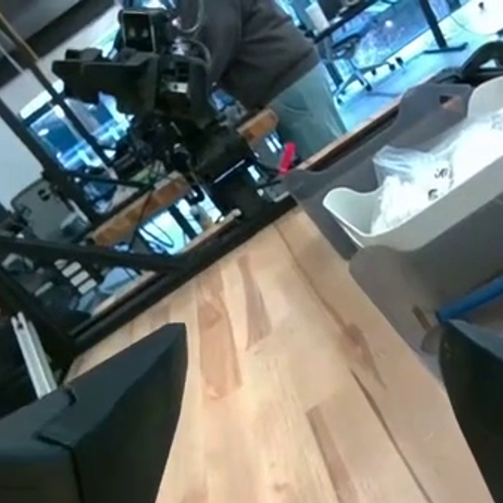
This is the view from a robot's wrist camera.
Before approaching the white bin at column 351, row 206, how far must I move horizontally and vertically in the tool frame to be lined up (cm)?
5.6 to the right and 4.9 down
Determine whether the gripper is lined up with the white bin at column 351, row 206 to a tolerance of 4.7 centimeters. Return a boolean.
False
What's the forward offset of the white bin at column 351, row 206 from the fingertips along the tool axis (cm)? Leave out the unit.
34.1
